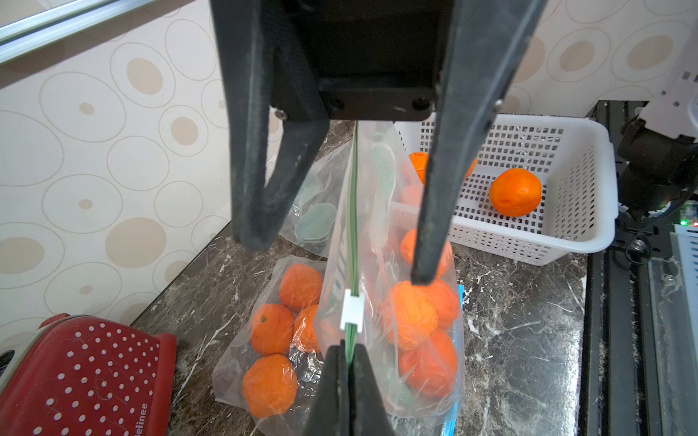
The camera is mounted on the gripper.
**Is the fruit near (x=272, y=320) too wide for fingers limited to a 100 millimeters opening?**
no

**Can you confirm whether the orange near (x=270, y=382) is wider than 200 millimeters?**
no

